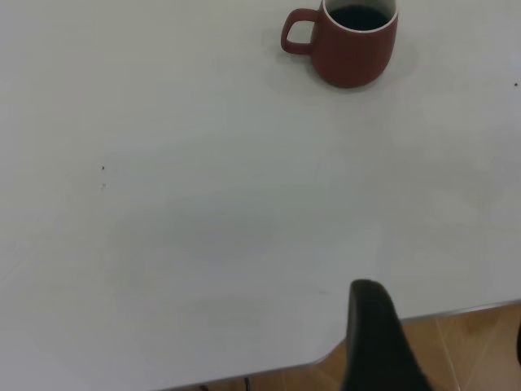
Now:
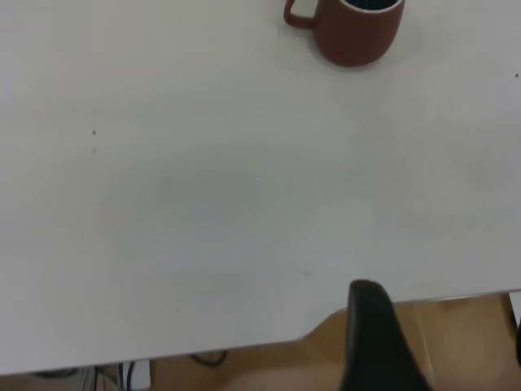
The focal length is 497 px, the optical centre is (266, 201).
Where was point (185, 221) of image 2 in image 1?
[195, 249]
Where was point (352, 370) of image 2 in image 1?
on the gripper
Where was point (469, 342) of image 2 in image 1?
[498, 366]
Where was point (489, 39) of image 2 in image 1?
[486, 52]
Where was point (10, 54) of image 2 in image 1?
[19, 99]
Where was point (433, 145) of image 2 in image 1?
[439, 158]
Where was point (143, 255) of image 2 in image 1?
[155, 285]
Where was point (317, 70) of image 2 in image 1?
[317, 93]
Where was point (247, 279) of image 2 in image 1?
[260, 303]
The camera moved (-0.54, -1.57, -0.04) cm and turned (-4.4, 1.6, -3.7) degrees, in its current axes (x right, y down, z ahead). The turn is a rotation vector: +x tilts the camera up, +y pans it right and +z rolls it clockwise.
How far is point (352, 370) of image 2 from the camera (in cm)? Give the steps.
Same point in image 1: it moves with the camera, so can't triangulate
Depth by eye ≈ 8.6 cm
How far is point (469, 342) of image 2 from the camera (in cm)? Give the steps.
Same point in image 1: (498, 366)
Lens distortion: small
Corrected for the turn = (498, 366) rotated by (4.4, -1.6, 3.7) degrees = (467, 336)
Parallax in y = 336 − 342 = -6 px, too small to triangulate
Depth by eye ≈ 144.3 cm
